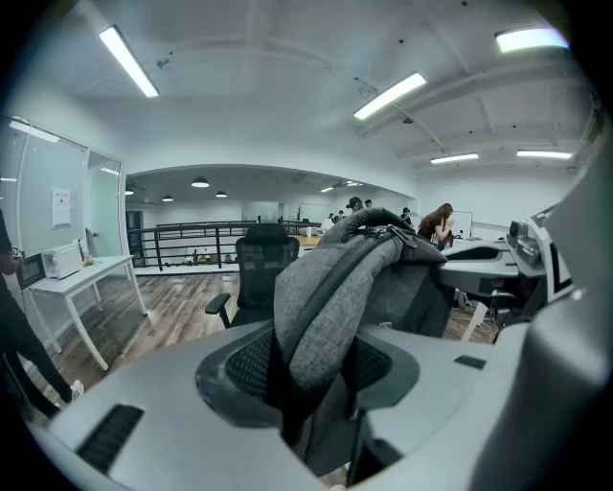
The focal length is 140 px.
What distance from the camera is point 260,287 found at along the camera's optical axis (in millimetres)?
1125

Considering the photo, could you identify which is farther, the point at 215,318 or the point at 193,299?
the point at 193,299

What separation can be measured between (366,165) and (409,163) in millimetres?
2244

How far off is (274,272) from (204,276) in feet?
7.437

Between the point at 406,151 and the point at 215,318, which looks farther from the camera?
the point at 406,151

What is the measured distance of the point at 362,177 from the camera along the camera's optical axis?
3.493m

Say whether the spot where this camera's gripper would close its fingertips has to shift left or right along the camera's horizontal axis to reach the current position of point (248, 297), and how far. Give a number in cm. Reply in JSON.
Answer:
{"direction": "left", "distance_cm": 48.0}

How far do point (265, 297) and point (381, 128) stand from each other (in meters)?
4.126

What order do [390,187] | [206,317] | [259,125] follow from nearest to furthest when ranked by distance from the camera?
[206,317], [259,125], [390,187]

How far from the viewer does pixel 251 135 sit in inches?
95.17

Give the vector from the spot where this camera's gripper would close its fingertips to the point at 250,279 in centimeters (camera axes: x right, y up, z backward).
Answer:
(-46.0, -21.4, -100.1)

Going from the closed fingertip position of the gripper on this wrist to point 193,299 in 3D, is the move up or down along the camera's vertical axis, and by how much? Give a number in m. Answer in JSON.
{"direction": "down", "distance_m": 0.724}

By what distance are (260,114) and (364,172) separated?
2892 millimetres

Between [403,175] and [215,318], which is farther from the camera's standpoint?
[403,175]

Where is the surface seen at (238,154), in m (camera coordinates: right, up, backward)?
(-1.348, 1.813, -2.421)

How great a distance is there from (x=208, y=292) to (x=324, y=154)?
3639 millimetres

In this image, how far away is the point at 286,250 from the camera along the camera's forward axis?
121.4cm

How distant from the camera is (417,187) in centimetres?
435.4

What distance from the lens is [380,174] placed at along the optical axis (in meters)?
3.693

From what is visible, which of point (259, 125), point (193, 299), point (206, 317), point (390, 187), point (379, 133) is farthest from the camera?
point (390, 187)

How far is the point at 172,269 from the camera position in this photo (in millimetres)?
2486

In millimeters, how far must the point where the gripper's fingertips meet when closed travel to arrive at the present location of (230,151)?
3318

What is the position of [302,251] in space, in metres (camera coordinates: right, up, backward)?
(-0.062, -0.077, -2.126)

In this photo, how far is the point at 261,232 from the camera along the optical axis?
1.131 meters

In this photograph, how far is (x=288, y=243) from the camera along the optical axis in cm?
118.1

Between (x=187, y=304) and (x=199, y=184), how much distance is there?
3.654 m

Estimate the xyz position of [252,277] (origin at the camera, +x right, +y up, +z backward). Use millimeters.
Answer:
(-437, -252, -1117)
